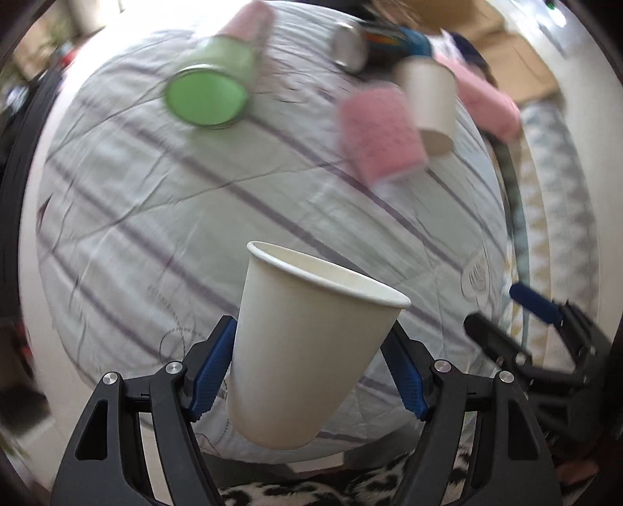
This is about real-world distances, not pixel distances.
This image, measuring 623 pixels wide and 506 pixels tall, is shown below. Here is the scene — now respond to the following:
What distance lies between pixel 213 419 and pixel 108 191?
197 mm

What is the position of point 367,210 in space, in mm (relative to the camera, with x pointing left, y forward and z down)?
(-50, 189, -38)

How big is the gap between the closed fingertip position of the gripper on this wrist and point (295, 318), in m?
0.059

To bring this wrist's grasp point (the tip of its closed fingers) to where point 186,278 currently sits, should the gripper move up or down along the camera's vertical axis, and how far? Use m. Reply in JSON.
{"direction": "up", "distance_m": 0.019}

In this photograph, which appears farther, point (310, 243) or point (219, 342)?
point (310, 243)

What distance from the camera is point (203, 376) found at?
0.236 feet

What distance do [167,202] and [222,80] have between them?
0.309 feet

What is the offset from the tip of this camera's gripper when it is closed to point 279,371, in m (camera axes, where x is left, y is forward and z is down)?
(0.009, -0.052, 0.007)

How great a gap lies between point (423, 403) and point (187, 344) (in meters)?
0.148

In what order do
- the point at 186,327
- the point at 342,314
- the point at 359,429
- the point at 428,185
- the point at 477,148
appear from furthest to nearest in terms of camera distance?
the point at 477,148 → the point at 428,185 → the point at 359,429 → the point at 186,327 → the point at 342,314

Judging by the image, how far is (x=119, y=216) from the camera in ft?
0.455

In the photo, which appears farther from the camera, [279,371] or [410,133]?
[410,133]

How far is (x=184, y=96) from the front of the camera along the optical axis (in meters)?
0.129

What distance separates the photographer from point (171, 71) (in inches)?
6.11

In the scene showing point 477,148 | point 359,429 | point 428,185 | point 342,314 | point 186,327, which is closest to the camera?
point 342,314

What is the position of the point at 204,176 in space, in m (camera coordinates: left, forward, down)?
(0.075, 0.160, -0.059)

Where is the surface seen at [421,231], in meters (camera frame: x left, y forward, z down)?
(-0.106, 0.201, -0.023)

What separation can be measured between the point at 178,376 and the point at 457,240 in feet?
0.839

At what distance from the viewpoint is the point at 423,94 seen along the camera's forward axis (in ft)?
0.572

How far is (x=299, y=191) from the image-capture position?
0.177 meters

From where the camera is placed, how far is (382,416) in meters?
0.178

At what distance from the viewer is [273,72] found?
0.598 ft

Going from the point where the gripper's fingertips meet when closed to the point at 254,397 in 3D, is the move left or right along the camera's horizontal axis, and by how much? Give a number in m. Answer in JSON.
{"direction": "left", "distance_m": 0.021}

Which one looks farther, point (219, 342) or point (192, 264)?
point (192, 264)

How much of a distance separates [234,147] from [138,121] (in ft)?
0.325

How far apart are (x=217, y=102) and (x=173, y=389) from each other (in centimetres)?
17.4

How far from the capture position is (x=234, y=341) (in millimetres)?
97
